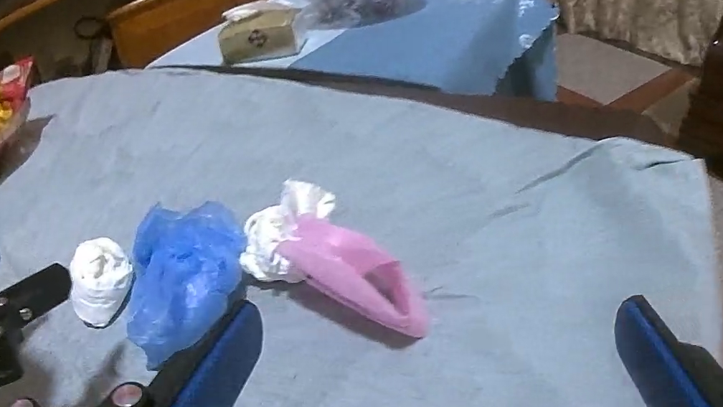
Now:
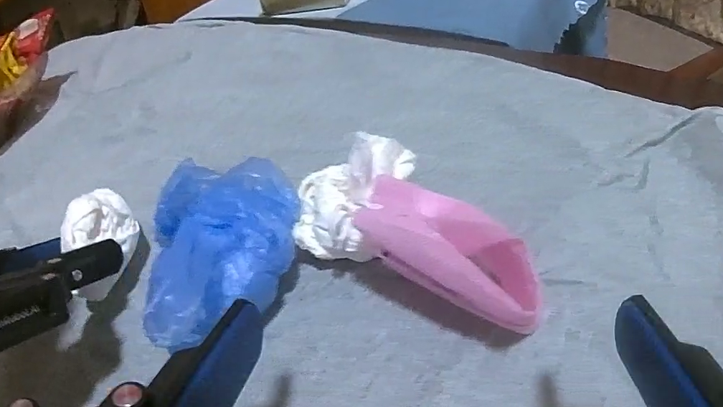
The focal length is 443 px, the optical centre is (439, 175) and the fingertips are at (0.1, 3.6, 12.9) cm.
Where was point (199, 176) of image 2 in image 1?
[166, 217]
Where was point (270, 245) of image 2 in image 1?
[220, 269]
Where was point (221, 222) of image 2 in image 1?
[183, 252]
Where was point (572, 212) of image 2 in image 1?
[468, 238]
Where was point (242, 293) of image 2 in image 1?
[198, 306]
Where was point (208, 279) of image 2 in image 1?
[173, 295]
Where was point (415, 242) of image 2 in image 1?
[325, 266]
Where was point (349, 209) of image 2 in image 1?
[278, 241]
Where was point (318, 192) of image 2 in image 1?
[259, 228]
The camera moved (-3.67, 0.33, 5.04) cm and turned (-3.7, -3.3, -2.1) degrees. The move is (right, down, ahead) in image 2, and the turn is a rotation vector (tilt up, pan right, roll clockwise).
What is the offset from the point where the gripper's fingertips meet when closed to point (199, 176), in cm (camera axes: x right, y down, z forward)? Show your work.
In image 1: (166, 217)
Lens distortion: too large to triangulate
Depth ≈ 19.0 cm
Right of the camera ≈ -11.6 cm
Down from the camera ≈ 0.0 cm
From the fingertips = (right, down, depth) - fingertips = (-11.6, 0.0, 19.0) - (0.1, 3.6, 12.9) = (-11.7, -3.6, 6.1) cm
Between the fingers? no
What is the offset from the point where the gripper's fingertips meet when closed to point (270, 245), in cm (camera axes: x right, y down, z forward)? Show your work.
In image 1: (220, 269)
Lens distortion: too large to triangulate
Depth ≈ 17.6 cm
Right of the camera ≈ -7.2 cm
Down from the camera ≈ 2.9 cm
From the fingertips = (right, down, depth) - fingertips = (-7.2, 2.9, 17.6) - (0.1, 3.6, 12.9) = (-7.3, -0.7, 4.7) cm
Between the fingers? no
